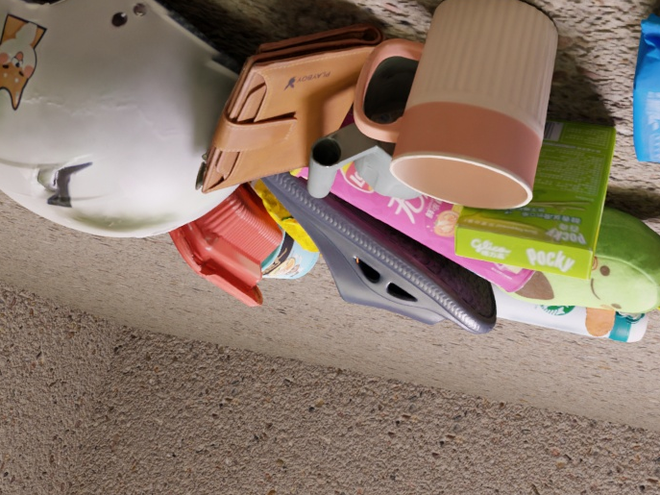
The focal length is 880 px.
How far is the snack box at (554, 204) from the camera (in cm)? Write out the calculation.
Edge pixels: (549, 121), (522, 268)
Real size across the view ≈ 10.1 cm
Size in pixels = √((549 − 522)² + (268 − 121)²) = 149 px
Distance from the camera = focal length × real size ÷ size in pixels = 880 × 10.1 ÷ 149 = 59.7 cm
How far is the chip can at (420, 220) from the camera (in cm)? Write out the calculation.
Edge pixels: (339, 170), (531, 277)
Real size across the view ≈ 18.0 cm
Size in pixels = √((531 − 339)² + (277 − 170)²) = 220 px
Distance from the camera = focal length × real size ÷ size in pixels = 880 × 18.0 ÷ 220 = 72.0 cm
